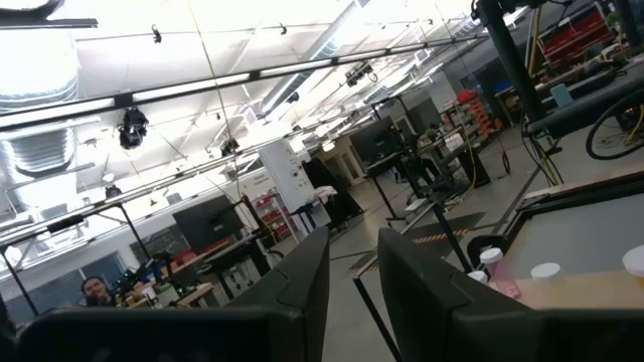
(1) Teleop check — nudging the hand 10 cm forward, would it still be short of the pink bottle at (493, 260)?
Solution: Yes.
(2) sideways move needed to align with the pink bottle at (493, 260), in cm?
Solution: 20.9 cm right.
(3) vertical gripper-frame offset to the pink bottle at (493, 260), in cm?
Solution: 18.3 cm down.
